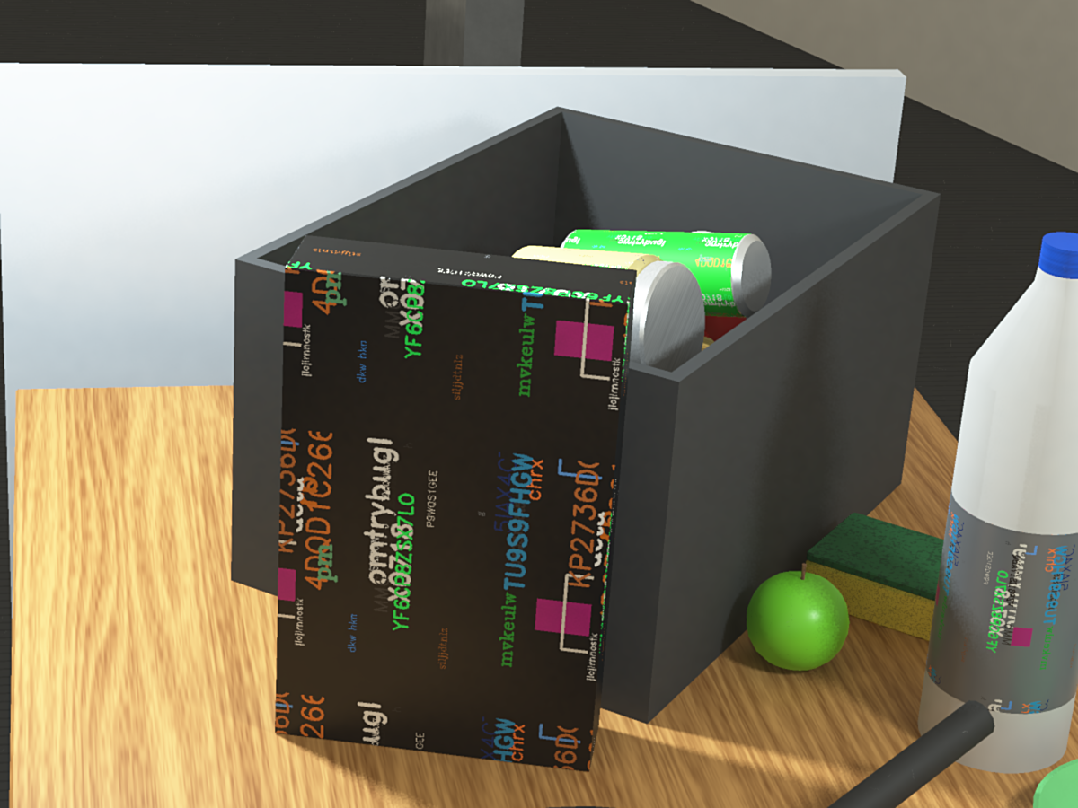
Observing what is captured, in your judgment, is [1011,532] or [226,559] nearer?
[1011,532]

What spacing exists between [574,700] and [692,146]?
52.0 centimetres

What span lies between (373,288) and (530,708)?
26.2 centimetres

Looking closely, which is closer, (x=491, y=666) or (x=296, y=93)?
(x=491, y=666)

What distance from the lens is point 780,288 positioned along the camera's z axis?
1755 mm

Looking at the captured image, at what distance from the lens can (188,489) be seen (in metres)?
1.689

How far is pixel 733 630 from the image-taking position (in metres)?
1.536

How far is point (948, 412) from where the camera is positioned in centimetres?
360.6

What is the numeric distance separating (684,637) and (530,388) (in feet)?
0.777

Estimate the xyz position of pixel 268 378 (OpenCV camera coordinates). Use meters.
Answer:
(-0.165, -0.016, 1.503)

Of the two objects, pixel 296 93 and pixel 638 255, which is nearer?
pixel 638 255

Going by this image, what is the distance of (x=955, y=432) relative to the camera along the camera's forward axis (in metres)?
3.544

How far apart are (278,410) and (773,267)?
0.420 meters

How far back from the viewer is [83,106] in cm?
185.7

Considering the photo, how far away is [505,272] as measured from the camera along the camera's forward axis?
1.307 metres

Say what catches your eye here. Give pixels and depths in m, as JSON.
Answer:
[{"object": "bottle", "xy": [1015, 533], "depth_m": 1.361}]

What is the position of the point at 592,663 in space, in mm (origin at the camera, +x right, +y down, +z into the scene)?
(30, 144, 1366)

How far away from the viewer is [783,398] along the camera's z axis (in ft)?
4.952
